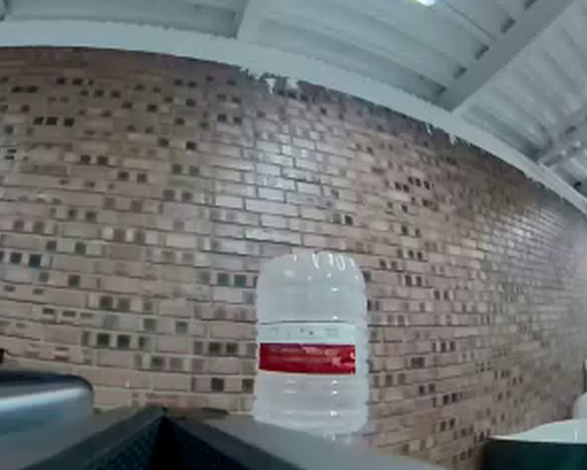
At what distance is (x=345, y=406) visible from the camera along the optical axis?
0.560 meters

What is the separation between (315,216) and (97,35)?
140.3 cm

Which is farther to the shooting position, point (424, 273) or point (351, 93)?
point (351, 93)

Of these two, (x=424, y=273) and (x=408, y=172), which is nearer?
(x=424, y=273)

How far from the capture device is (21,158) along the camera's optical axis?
0.808m

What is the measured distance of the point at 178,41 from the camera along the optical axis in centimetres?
137.7

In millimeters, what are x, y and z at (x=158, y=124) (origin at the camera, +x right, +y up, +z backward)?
(-526, 476, -1138)

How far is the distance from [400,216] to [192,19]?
5.171ft

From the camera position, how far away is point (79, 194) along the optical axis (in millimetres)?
882

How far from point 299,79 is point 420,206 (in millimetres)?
918

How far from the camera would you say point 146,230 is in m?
0.963

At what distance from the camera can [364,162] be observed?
1.610 meters

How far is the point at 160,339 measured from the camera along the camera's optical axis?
2.838 feet

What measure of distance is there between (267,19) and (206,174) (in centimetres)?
121.5

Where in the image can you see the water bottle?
(311, 341)

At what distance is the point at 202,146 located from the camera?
1.196 m

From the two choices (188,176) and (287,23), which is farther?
(287,23)

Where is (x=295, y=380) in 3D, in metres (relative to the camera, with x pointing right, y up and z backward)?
(0.017, -0.273, -0.564)
